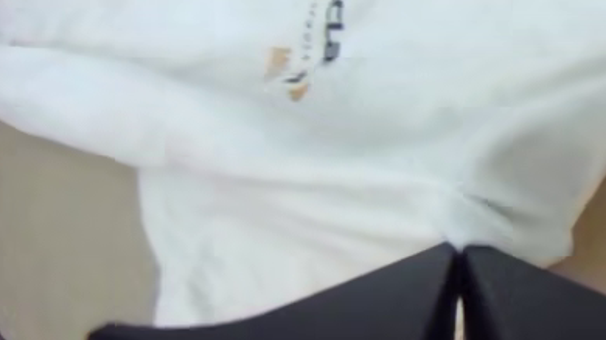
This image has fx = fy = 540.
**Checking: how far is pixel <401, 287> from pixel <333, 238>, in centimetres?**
14.1

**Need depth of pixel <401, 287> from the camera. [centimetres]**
7.5

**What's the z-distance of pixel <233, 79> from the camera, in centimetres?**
25.9

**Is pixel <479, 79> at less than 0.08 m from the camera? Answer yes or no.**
No.

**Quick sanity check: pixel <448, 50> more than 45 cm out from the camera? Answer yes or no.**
No.

